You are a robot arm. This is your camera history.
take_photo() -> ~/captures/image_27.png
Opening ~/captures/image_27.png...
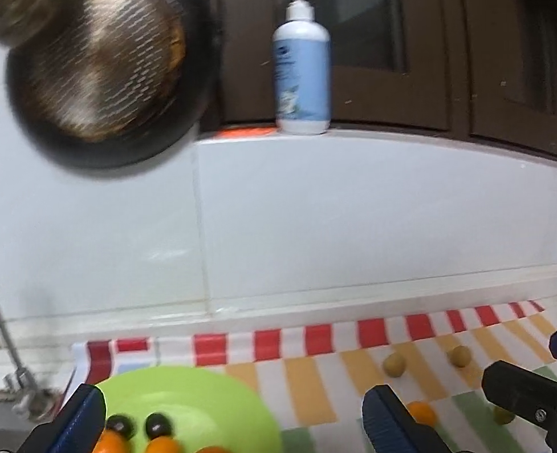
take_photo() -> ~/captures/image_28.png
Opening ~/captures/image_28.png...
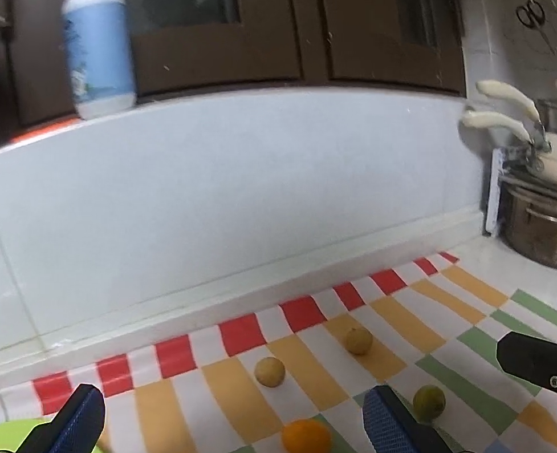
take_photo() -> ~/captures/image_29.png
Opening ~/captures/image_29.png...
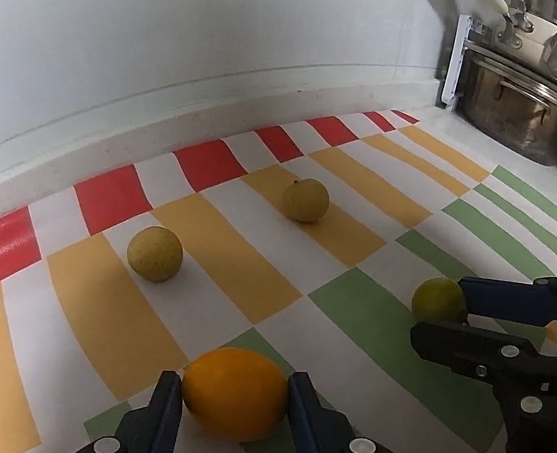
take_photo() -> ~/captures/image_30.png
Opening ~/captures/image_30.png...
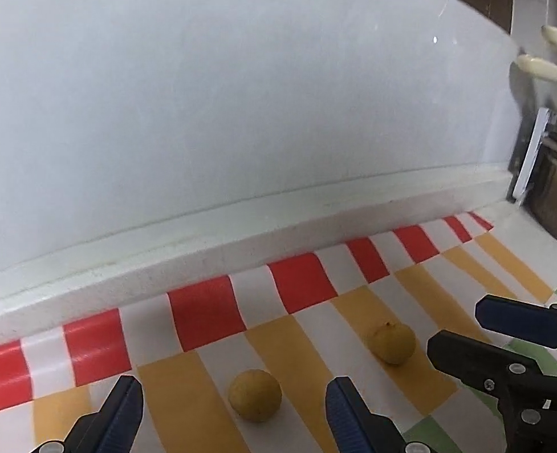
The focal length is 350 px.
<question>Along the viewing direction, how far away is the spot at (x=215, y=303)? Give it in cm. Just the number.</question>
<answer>22.2</answer>
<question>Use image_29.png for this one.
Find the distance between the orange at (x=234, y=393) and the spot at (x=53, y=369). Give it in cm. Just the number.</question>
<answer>8.7</answer>
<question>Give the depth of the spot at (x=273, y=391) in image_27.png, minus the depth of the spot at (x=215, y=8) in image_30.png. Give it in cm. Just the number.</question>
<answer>17.6</answer>
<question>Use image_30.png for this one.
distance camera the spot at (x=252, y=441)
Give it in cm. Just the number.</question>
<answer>15.2</answer>
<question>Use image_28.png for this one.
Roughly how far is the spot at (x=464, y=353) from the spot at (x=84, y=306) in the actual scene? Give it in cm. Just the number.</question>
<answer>38.7</answer>
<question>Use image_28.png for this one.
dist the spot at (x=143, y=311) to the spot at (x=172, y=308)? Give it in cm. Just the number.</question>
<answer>3.1</answer>
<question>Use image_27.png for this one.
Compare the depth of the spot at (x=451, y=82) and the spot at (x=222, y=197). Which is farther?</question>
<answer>spot at (x=451, y=82)</answer>
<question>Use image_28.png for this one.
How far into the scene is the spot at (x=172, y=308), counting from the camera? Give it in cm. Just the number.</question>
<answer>34.1</answer>
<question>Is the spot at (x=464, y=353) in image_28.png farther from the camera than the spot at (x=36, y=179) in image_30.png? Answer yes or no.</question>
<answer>yes</answer>
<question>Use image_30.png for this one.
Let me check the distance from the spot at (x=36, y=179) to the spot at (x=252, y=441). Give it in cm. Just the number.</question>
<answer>17.8</answer>
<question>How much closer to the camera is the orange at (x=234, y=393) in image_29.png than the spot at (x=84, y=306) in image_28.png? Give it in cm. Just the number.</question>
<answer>19.6</answer>
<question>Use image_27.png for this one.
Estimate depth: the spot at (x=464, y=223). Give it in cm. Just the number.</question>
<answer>45.3</answer>
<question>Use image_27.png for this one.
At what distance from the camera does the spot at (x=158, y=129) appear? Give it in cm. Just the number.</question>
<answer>31.0</answer>
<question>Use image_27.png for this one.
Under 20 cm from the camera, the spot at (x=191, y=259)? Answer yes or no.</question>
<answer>no</answer>
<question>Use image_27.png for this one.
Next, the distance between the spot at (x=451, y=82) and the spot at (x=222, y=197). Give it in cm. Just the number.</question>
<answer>39.0</answer>
